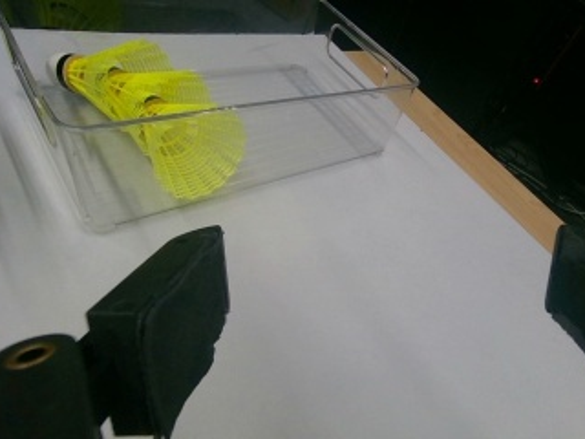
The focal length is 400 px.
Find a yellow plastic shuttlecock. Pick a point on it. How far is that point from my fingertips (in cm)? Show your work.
Where the fingertips would meet: at (383, 242), depth ~ 11.2 cm
Yellow plastic shuttlecock: at (125, 77), depth ~ 26.1 cm
Ahead = object depth - fingertip depth = 26.1 - 11.2 = 14.9 cm
Right of the fingertips ~ -15.9 cm
Down from the fingertips ~ -10.0 cm
Distance = sqrt(ahead**2 + right**2 + down**2) = sqrt(14.9**2 + (-15.9)**2 + (-10.0)**2) = 24.0 cm
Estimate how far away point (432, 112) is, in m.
0.51
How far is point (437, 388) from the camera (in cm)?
23.8
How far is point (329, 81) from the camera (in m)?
0.44
